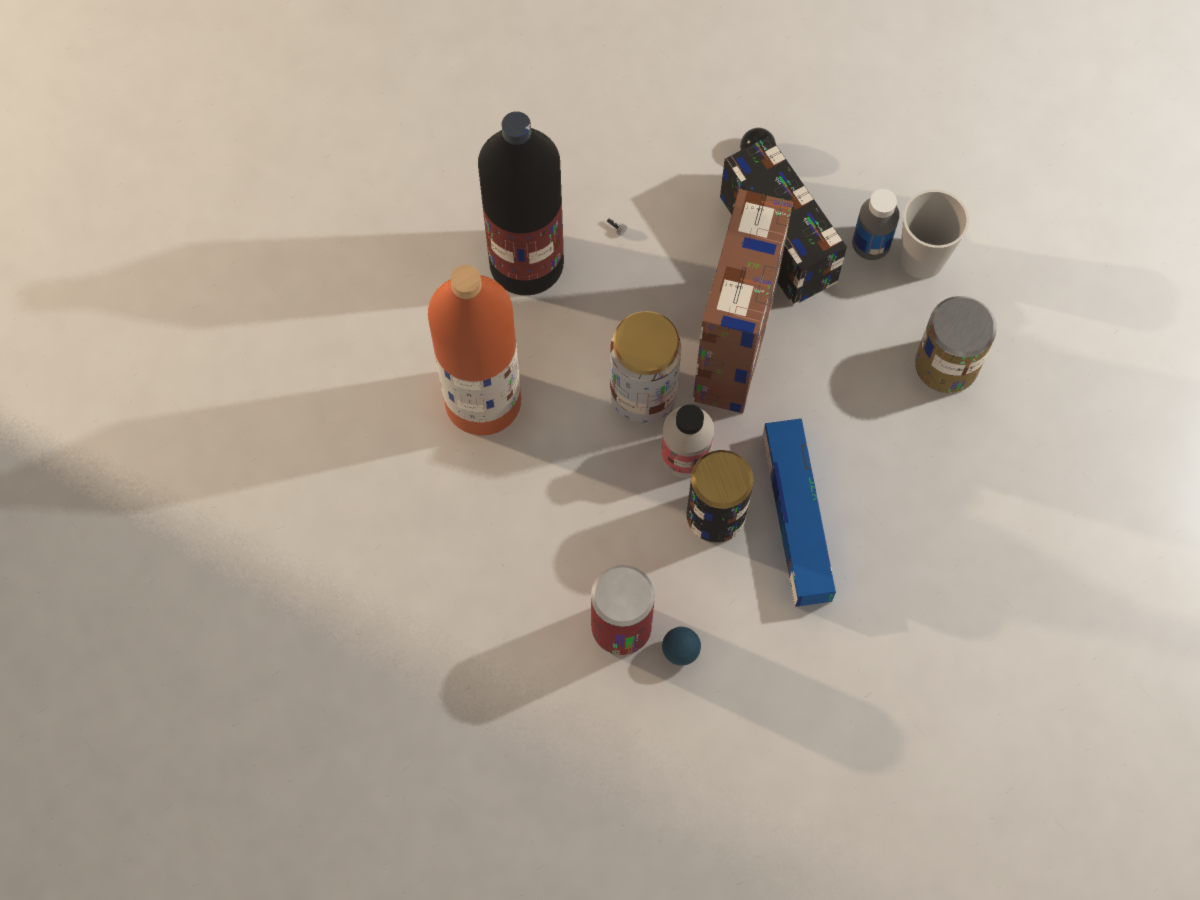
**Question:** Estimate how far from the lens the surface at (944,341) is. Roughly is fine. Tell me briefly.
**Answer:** Roughly 2.1 metres.

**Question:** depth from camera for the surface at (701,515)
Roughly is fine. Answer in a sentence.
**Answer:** The surface at (701,515) sits about 2.1 metres away.

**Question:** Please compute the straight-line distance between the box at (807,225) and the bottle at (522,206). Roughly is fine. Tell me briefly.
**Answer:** 0.3 metres

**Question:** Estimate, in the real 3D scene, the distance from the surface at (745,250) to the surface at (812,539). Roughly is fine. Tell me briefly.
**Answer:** roughly 0.3 metres

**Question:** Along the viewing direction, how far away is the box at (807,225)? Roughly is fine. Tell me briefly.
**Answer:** Around 2.2 metres.

